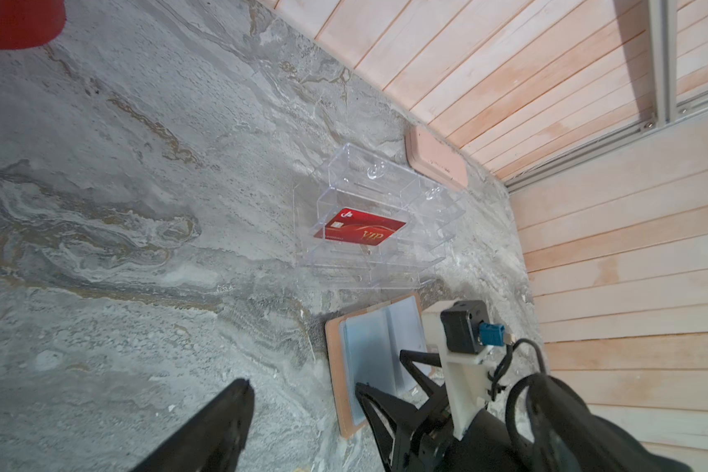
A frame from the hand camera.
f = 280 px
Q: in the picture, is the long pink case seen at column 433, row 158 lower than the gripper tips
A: No.
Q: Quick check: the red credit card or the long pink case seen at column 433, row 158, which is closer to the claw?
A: The red credit card.
